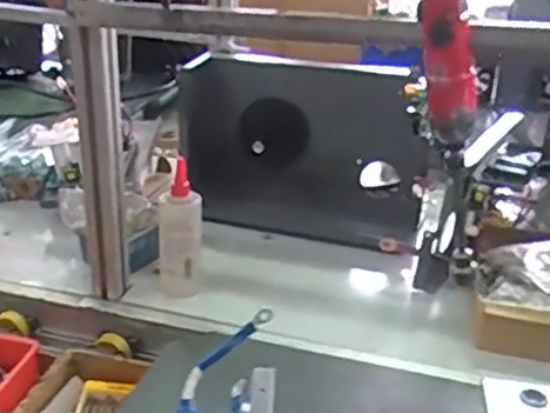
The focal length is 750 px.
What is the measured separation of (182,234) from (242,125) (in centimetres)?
24.6

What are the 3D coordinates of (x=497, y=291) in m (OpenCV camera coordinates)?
(0.250, 0.097, 0.883)

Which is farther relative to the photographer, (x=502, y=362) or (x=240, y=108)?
(x=240, y=108)

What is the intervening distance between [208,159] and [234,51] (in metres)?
0.24

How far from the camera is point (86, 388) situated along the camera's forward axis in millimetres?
838

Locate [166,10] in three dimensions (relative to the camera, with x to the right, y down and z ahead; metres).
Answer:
(-0.110, -0.197, 0.751)

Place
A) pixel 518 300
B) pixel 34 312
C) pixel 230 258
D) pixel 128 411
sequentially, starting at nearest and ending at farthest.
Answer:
pixel 128 411 → pixel 518 300 → pixel 34 312 → pixel 230 258

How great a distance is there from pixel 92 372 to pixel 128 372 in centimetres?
4.3

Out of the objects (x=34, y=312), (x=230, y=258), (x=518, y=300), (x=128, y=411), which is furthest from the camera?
(x=230, y=258)

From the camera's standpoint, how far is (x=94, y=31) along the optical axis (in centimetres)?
79.8

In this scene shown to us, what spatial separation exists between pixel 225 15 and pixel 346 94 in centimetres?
39.8

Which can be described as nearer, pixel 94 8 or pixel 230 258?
pixel 94 8

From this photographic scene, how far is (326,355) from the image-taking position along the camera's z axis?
2.785 feet

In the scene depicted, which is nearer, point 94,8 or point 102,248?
point 94,8

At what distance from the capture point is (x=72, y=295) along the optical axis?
950mm

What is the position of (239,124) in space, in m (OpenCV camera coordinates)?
(-0.053, -0.120, 1.100)

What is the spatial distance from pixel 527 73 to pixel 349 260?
0.75 metres

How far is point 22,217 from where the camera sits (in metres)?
1.19

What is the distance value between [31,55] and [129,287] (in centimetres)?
133.6

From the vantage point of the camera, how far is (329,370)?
0.82 meters

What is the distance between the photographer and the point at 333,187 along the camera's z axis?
114.6 centimetres

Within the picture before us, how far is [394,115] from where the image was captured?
1.13 metres

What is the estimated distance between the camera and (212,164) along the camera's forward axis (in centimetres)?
110.4
